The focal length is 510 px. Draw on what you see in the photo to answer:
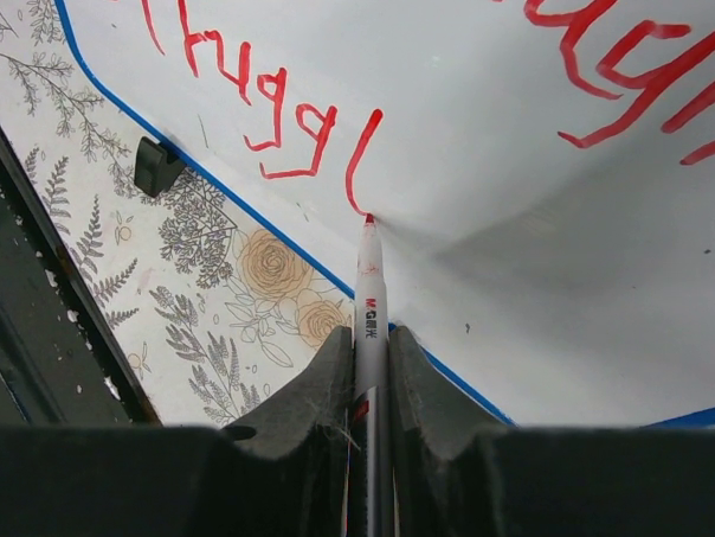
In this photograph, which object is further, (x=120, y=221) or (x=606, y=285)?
(x=120, y=221)

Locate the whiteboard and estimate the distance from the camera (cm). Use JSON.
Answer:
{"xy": [601, 256], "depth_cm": 13.7}

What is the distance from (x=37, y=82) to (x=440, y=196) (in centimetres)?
26.2

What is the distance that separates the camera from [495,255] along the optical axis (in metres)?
0.163

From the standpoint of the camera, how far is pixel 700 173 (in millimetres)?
106

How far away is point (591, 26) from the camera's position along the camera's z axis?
101mm

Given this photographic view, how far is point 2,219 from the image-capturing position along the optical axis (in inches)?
12.09

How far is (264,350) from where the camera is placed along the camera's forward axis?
0.278 m

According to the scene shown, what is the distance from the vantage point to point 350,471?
0.106m

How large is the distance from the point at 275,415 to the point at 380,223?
0.384 ft

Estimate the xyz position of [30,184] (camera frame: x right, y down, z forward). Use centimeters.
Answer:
(-19.0, -4.9, 30.2)

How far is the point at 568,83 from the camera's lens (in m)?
0.112

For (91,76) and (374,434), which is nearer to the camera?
(374,434)

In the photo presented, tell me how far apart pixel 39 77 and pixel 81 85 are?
2.7cm

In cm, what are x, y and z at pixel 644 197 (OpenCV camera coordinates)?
(6.8, -1.7, 11.8)

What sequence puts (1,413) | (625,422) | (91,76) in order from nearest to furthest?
(625,422), (91,76), (1,413)

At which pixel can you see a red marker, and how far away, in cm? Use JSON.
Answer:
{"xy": [369, 294], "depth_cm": 15.2}

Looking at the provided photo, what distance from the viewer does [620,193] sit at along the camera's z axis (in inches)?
4.77

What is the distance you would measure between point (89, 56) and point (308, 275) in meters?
0.147
